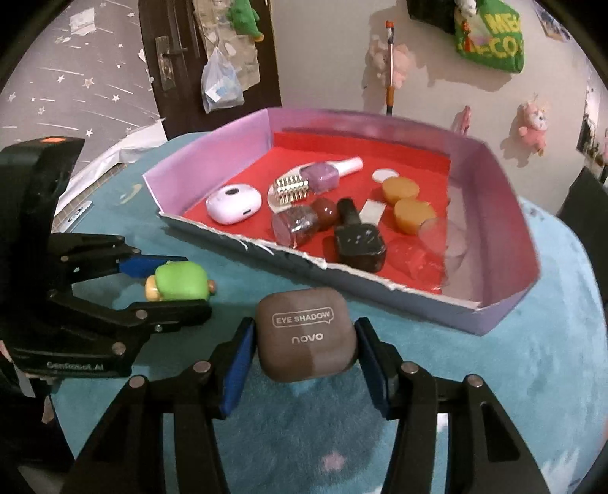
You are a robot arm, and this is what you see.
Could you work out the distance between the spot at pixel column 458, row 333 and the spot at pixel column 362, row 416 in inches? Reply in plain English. Somewhere around 3.3 in.
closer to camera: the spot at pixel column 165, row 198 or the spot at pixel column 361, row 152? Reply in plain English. The spot at pixel column 165, row 198 is the nearer one.
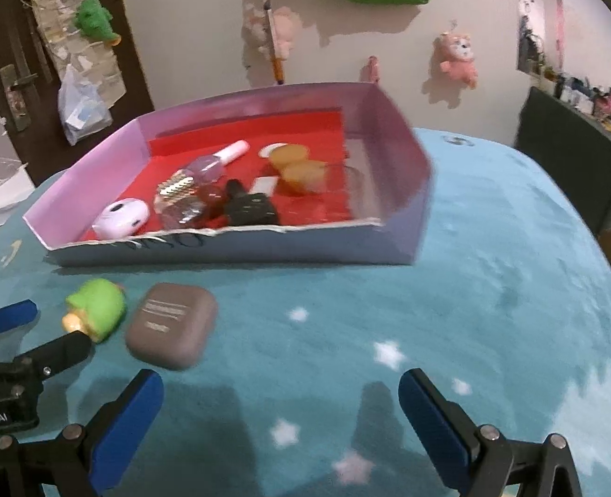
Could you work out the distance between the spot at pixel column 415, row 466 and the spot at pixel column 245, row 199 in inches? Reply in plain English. Somewhere around 7.5 in.
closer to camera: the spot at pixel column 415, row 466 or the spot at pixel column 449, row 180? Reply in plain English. The spot at pixel column 415, row 466 is the nearer one.
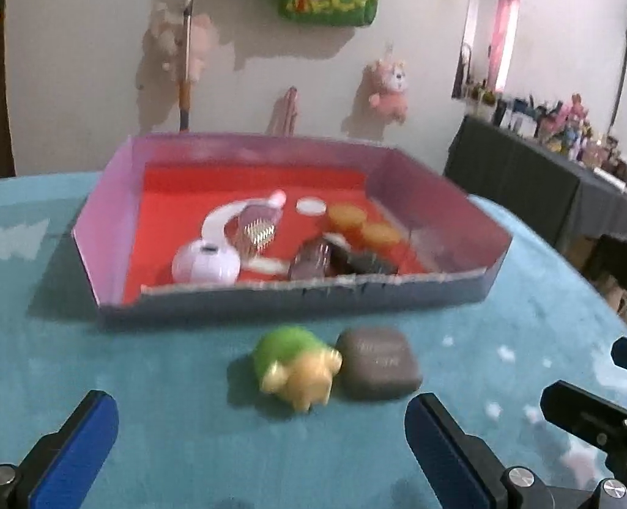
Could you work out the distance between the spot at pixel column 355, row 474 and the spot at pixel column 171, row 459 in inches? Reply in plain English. Somewhere around 3.5 in.
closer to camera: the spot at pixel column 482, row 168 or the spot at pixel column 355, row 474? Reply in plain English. The spot at pixel column 355, row 474 is the nearer one.
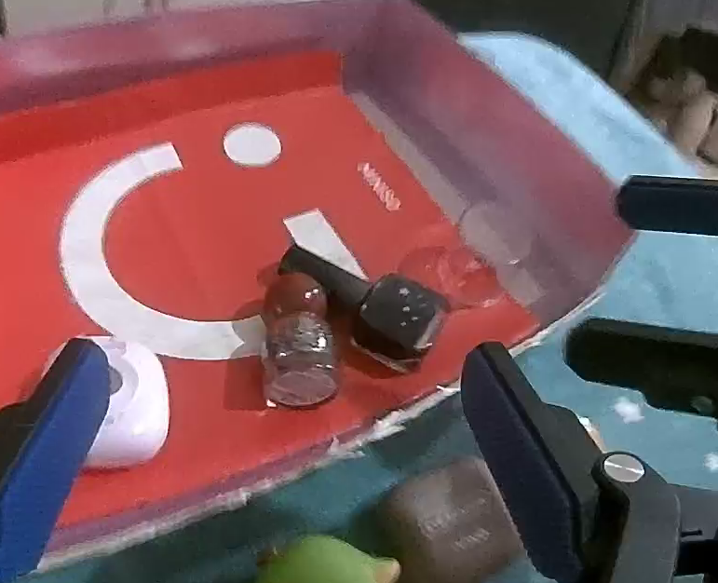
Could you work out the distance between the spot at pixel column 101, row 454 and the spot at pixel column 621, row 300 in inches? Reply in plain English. Somewhere around 10.7 in.
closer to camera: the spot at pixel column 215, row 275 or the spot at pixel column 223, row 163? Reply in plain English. The spot at pixel column 215, row 275 is the nearer one.
